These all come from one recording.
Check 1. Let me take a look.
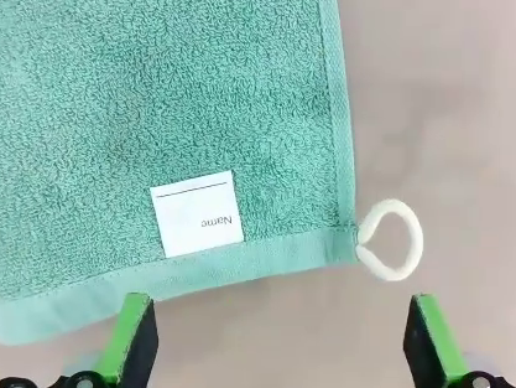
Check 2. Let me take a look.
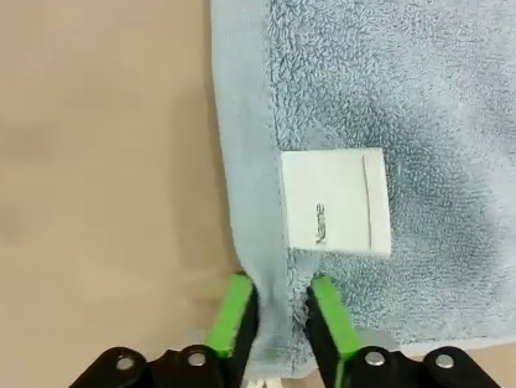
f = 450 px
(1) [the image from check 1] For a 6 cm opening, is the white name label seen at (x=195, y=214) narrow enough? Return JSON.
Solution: {"estimate": true}
